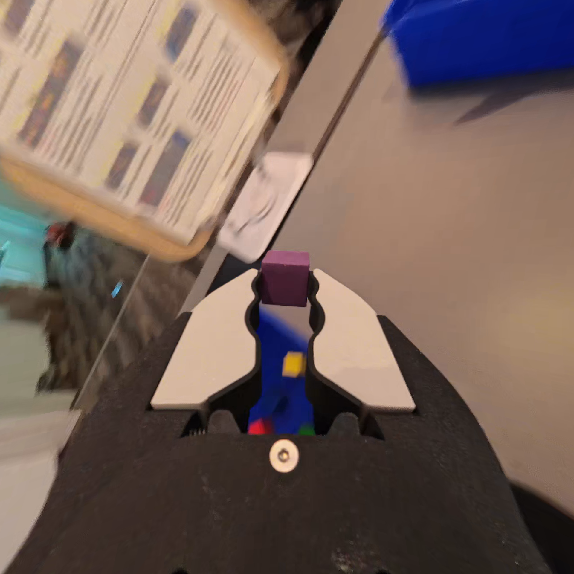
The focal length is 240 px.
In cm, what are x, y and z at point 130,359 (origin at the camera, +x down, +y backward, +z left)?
(65.9, -218.9, 142.5)

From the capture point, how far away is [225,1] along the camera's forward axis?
1.017 feet

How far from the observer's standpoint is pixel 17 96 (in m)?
0.26

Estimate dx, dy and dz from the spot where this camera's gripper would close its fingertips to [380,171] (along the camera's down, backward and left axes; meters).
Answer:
(-0.171, -0.228, -0.145)

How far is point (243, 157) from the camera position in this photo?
349 mm

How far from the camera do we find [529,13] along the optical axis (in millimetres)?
238

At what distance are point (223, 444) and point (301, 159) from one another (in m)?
0.52

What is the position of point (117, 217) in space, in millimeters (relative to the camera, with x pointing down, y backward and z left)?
(-91, -317, 223)

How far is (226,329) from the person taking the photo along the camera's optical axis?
8.6 centimetres

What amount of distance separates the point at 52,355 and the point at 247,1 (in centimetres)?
551.4

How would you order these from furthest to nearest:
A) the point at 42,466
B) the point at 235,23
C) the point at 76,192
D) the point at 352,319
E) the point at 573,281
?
the point at 42,466
the point at 235,23
the point at 76,192
the point at 573,281
the point at 352,319

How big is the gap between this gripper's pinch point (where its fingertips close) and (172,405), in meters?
0.10

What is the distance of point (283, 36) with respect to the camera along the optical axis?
2.15 meters

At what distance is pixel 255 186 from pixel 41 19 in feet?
1.13

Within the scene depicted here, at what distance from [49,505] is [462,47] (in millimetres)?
490

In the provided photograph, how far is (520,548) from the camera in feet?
0.14

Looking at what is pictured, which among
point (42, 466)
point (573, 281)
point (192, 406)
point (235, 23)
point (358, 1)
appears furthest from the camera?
point (42, 466)

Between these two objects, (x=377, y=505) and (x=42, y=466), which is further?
(x=42, y=466)

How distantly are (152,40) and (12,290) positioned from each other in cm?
532.5

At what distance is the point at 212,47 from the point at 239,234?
0.29 m

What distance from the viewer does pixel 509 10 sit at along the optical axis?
24.3cm

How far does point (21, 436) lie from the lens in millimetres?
2222

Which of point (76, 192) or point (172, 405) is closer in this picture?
point (172, 405)

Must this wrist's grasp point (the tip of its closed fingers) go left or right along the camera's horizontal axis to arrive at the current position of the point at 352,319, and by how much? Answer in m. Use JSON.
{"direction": "right", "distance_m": 0.026}

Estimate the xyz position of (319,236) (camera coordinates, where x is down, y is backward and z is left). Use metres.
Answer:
(-0.084, -0.404, -0.054)

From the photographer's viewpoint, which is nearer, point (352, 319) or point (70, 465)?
point (70, 465)

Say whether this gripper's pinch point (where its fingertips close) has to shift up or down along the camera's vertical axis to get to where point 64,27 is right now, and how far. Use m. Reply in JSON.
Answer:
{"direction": "up", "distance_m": 0.271}
